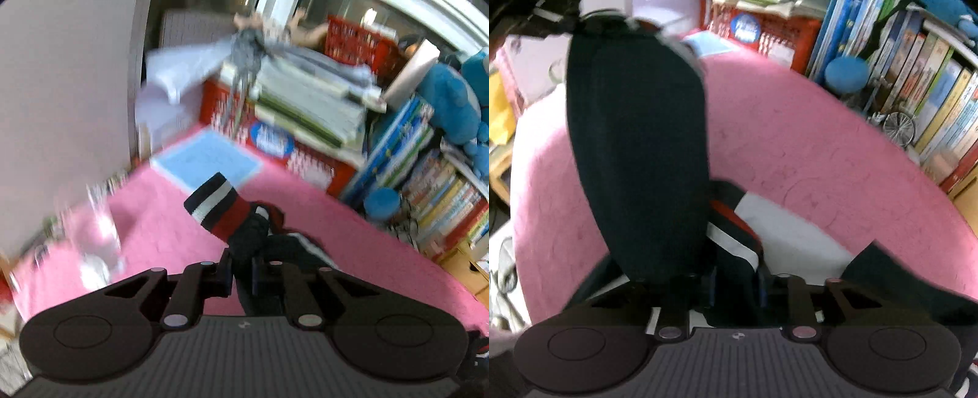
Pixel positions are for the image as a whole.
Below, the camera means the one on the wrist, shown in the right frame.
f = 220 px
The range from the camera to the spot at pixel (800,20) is 297 mm.
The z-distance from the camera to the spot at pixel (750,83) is 340 mm.
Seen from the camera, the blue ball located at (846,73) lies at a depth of 290 mm.
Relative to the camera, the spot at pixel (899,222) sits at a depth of 232 mm.
